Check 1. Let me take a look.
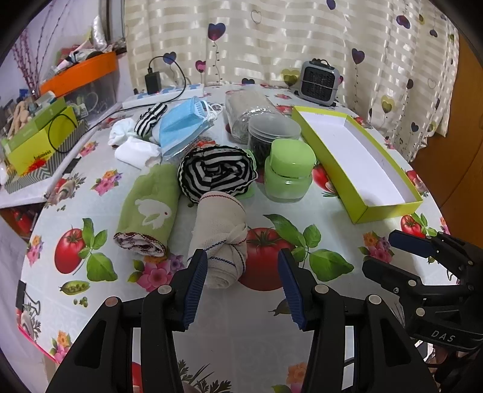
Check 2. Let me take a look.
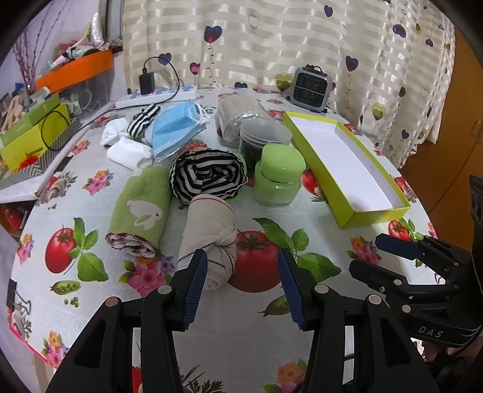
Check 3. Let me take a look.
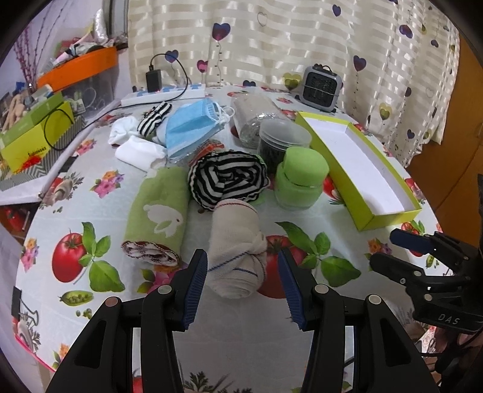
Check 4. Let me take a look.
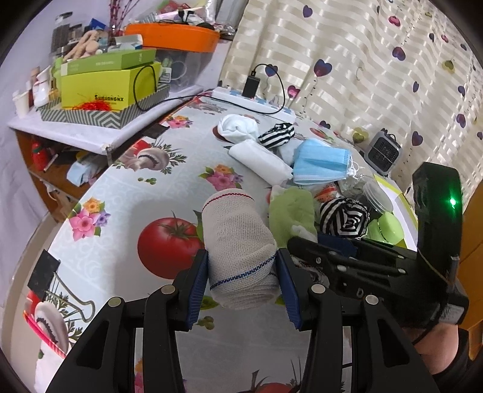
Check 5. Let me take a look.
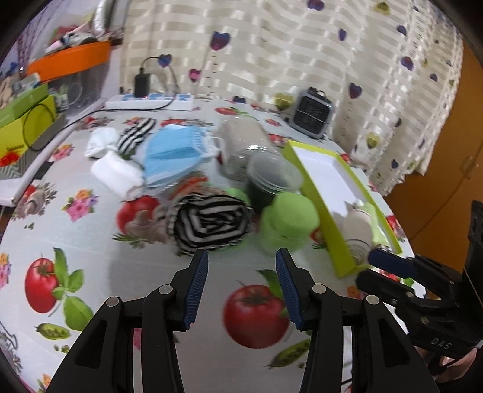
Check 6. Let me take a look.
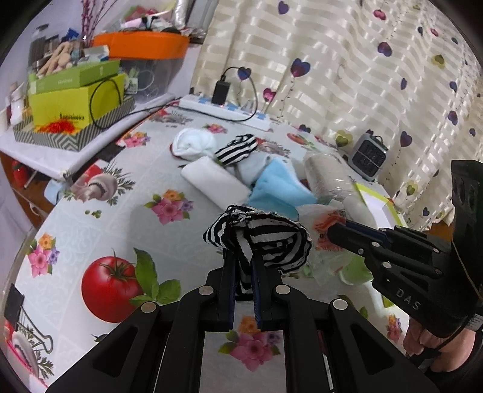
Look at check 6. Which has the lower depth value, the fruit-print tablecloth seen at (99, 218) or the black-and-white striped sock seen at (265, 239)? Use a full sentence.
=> Of the fruit-print tablecloth seen at (99, 218) and the black-and-white striped sock seen at (265, 239), nearest the camera position is the black-and-white striped sock.
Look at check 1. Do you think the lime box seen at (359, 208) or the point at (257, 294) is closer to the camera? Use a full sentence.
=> Comparing the lime box seen at (359, 208) and the point at (257, 294), the smaller distance from the camera belongs to the point at (257, 294).
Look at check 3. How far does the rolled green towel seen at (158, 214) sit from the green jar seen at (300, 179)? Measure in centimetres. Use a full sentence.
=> The distance from the green jar seen at (300, 179) to the rolled green towel seen at (158, 214) is 14.2cm.
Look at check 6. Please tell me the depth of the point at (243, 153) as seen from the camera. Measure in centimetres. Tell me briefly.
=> The depth of the point at (243, 153) is 24.7cm.
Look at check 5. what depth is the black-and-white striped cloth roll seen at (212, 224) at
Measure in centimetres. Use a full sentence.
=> The camera is separated from the black-and-white striped cloth roll seen at (212, 224) by 18.0cm.
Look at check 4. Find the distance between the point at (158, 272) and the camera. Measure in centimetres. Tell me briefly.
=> The point at (158, 272) sits 14.6cm from the camera.
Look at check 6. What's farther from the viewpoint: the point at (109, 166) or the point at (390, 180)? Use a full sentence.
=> Of the point at (109, 166) and the point at (390, 180), the one sitting further away is the point at (390, 180).
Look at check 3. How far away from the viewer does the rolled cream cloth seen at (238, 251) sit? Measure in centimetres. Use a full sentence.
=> The rolled cream cloth seen at (238, 251) appears at a camera distance of 12.9cm.
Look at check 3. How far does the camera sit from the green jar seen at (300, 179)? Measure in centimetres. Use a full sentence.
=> The green jar seen at (300, 179) is at a depth of 18.0cm.
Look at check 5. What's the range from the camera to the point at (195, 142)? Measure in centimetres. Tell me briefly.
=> From the lens, the point at (195, 142) is about 17.8cm away.
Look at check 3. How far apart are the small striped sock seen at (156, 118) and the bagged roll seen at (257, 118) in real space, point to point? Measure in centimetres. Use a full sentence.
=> Going straight from the small striped sock seen at (156, 118) to the bagged roll seen at (257, 118) covers 15.2cm.
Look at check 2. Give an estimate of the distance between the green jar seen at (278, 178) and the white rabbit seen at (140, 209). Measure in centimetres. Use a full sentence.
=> In the real scene, the green jar seen at (278, 178) and the white rabbit seen at (140, 209) are separated by 14.4cm, point to point.
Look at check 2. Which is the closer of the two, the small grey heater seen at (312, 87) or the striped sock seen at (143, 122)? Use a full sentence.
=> Between the small grey heater seen at (312, 87) and the striped sock seen at (143, 122), the one that comes first in depth is the striped sock.
